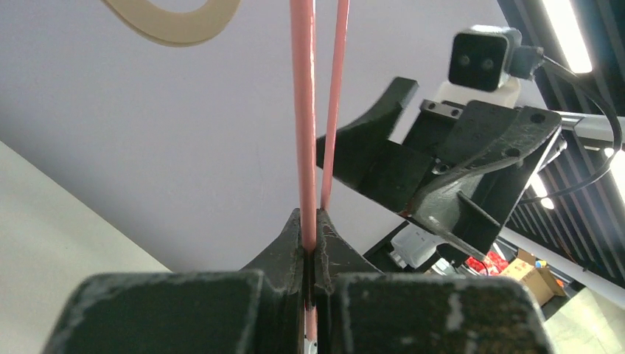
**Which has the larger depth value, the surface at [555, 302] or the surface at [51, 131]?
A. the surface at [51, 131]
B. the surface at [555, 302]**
B

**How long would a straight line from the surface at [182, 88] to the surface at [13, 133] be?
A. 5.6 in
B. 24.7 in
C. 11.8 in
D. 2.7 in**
C

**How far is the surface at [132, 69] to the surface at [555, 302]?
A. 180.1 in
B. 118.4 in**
A

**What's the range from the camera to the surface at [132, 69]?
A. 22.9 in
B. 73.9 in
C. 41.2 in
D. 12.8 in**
A

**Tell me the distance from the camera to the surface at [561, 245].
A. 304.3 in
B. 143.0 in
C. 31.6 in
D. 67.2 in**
B

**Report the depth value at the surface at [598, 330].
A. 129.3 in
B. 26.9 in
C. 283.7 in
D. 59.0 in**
A

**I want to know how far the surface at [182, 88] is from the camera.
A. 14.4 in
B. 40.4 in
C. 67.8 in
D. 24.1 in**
D

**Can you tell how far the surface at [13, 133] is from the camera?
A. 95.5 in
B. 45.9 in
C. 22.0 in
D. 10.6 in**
C

